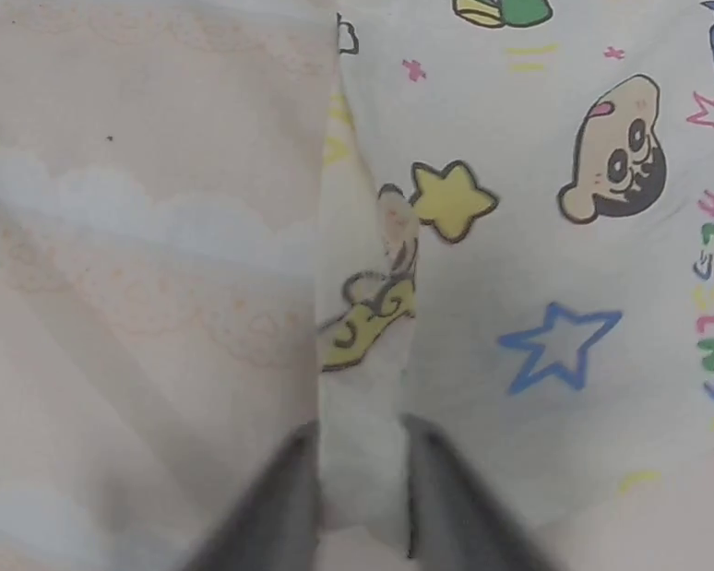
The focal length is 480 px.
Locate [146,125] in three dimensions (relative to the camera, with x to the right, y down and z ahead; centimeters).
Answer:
(-5.5, -4.0, 11.4)

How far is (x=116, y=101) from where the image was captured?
0.115 meters

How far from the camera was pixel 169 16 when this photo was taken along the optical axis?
12.5 cm

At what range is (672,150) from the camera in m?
0.127

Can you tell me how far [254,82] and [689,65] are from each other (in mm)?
152

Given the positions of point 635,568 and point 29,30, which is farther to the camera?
point 29,30

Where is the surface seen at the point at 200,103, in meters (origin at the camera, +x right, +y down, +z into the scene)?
(-0.042, -0.047, 0.117)

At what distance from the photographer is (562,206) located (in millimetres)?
117

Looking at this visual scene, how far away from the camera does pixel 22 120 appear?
11.0 cm

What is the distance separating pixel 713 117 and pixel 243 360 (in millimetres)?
165

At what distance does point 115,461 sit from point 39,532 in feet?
0.084

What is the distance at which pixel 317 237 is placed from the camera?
10.7 cm

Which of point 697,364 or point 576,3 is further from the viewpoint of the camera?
point 576,3

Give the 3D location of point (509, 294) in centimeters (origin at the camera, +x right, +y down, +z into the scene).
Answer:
(3.5, 0.3, 11.0)

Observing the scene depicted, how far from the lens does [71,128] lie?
111 millimetres

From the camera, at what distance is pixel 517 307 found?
0.358 ft

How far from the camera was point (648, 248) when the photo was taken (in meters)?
0.116

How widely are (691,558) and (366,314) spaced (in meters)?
0.105

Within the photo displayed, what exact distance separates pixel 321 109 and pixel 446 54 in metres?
0.043

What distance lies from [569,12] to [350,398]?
14.0 centimetres
